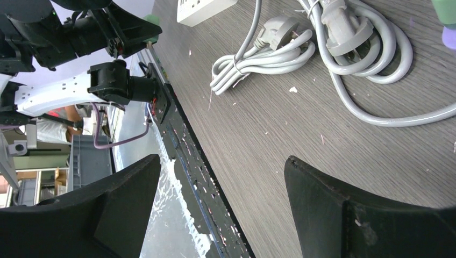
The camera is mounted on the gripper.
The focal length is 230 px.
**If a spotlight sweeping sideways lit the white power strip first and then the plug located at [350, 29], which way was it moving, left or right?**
right

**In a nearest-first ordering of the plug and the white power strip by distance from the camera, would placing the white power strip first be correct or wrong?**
wrong

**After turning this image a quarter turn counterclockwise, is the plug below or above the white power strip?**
above

